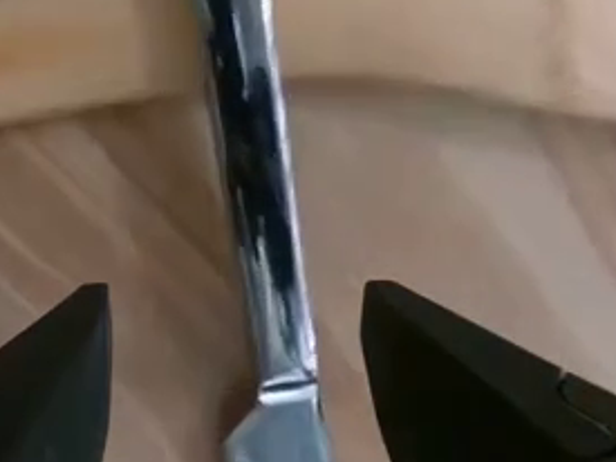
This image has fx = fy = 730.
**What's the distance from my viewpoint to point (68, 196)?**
~11.7 centimetres

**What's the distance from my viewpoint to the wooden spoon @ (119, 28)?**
~10.6 centimetres

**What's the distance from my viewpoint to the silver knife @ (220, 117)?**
~11.1 centimetres

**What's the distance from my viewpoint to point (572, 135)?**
~14.1 centimetres

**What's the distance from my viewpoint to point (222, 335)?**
~13.2 centimetres

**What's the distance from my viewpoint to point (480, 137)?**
~13.6 centimetres

